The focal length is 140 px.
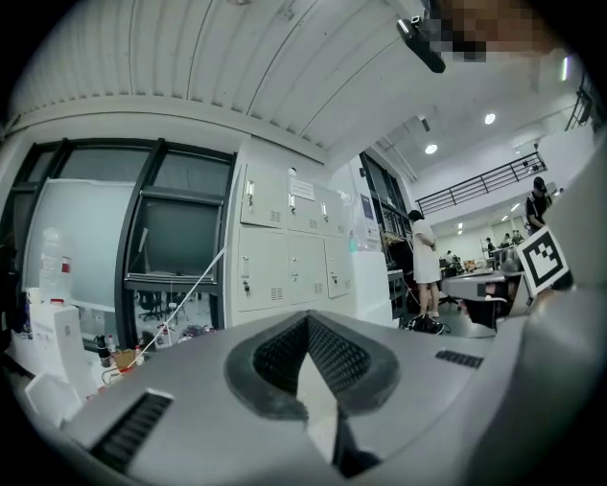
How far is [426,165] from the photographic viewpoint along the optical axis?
16.006 ft

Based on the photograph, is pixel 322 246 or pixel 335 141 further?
pixel 335 141

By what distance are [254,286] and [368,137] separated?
6.490 ft

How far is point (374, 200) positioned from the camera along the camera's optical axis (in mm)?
3349

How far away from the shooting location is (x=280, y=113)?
1.350m

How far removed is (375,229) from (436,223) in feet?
15.599

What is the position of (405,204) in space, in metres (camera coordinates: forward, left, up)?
(5.126, -4.175, 1.578)

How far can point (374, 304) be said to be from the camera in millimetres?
1141

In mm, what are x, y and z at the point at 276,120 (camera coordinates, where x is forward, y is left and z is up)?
(1436, 331, 1498)

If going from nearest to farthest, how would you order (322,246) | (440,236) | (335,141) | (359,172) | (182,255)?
(322,246)
(182,255)
(335,141)
(359,172)
(440,236)

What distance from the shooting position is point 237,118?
1250mm

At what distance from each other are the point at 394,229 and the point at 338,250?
3565 mm

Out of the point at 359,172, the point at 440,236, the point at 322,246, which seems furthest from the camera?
the point at 440,236

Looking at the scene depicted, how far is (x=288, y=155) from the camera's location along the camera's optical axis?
1.677 metres

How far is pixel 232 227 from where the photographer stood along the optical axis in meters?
0.758

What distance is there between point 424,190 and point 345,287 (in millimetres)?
7076

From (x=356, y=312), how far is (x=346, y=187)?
1926mm

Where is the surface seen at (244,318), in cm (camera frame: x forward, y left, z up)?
(63.0, 28.9, -36.8)

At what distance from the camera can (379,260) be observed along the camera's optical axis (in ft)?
4.362

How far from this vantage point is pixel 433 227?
15.819 feet

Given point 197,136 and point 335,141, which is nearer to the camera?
point 197,136

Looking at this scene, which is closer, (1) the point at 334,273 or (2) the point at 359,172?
(1) the point at 334,273

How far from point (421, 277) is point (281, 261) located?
78.61 inches
